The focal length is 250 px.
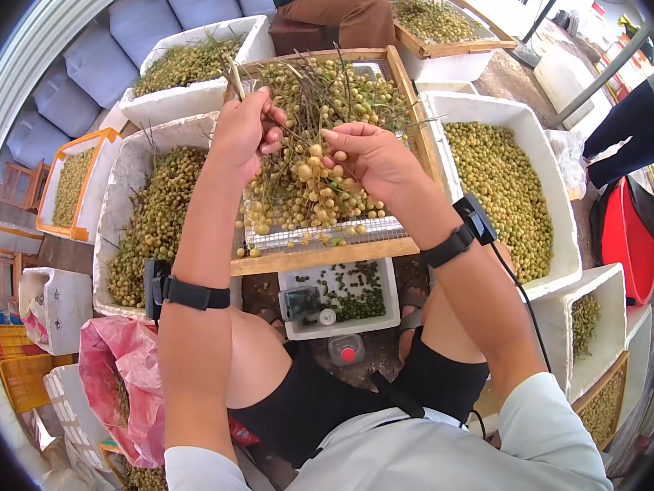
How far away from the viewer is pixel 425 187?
0.254 meters

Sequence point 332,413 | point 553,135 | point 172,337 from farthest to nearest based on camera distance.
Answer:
1. point 553,135
2. point 332,413
3. point 172,337

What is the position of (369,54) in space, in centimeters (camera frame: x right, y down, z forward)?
(11.4, -53.1, 54.2)

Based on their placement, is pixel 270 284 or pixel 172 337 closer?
pixel 172 337

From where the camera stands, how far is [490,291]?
234 millimetres

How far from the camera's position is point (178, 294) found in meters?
0.205

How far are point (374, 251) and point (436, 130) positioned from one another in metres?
0.358

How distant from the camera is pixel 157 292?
220 millimetres

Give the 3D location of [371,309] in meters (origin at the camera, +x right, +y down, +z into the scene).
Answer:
(0.133, 0.191, 0.721)

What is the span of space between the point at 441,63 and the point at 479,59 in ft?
1.059

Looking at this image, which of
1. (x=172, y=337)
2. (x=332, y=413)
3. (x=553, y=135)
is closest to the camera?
(x=172, y=337)

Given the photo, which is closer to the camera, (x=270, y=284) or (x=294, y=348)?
(x=294, y=348)

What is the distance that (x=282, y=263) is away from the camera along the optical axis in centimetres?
44.8

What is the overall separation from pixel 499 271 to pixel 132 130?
124.1 centimetres

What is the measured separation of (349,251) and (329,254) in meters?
0.037

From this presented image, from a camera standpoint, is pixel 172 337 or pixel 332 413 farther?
pixel 332 413

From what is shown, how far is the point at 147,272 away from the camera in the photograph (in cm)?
22.4

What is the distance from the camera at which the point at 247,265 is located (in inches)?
17.70

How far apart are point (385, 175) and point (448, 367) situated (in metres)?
0.397

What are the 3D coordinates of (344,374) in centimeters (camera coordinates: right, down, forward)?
(5.4, 40.6, 71.4)

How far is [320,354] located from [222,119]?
0.699 meters

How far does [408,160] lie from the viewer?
252 millimetres

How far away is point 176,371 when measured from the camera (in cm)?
19.0
